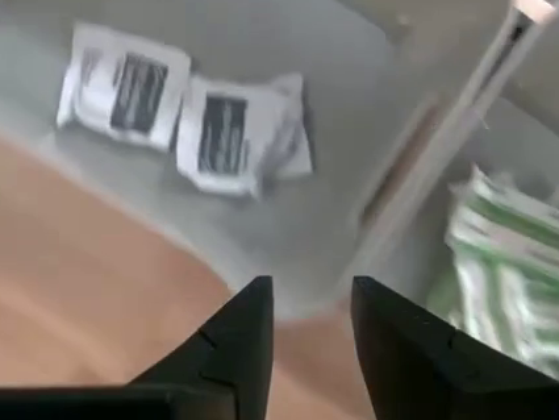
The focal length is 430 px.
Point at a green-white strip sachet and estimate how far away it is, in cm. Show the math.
Position in the image: (508, 227)
Endpoints: (512, 263), (542, 202)
Apparent size = sqrt((542 - 512)**2 + (263 - 202)**2) = 68 px
True size ~ 3.1 cm
Depth = focal length * true size / apparent size = 430 * 3.1 / 68 = 19.6 cm
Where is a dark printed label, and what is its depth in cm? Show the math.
Position in the image: (224, 148)
Endpoints: (221, 174), (229, 97)
Apparent size = sqrt((229 - 221)**2 + (174 - 97)**2) = 77 px
True size ~ 3.6 cm
Depth = focal length * true size / apparent size = 430 * 3.6 / 77 = 20.1 cm
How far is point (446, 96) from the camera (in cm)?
14.4
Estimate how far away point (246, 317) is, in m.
0.080
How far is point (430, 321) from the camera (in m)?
0.078
